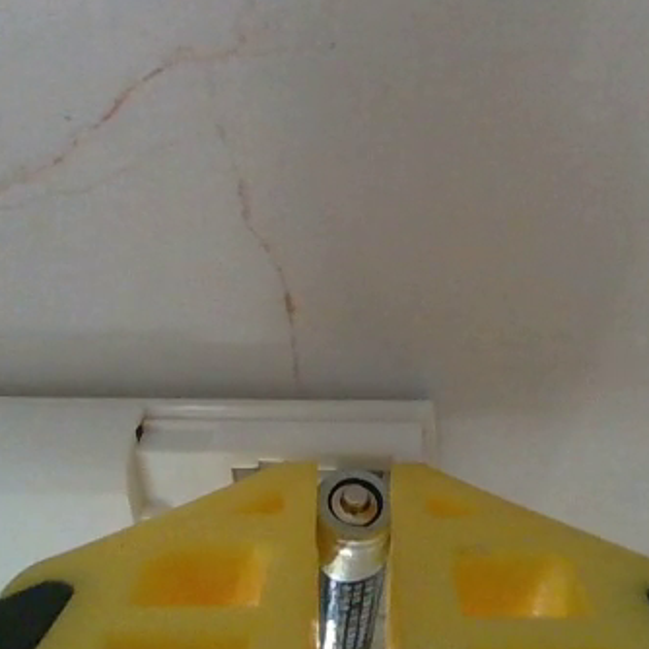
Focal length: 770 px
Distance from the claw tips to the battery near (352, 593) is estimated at 0.010 m.
